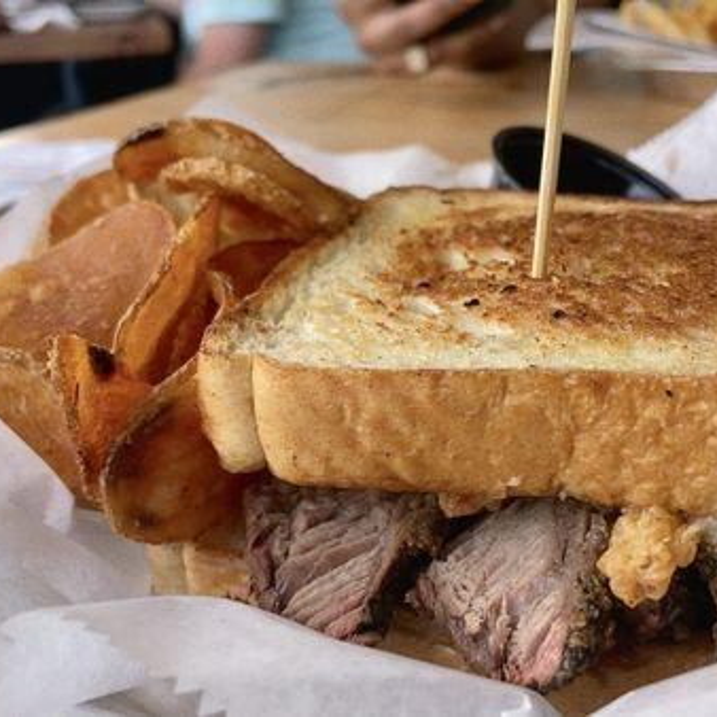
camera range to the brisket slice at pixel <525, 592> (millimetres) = 314
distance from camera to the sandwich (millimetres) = 311
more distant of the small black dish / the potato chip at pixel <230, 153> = small black dish
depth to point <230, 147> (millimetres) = 385
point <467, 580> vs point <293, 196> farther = point <293, 196>
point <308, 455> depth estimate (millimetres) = 316
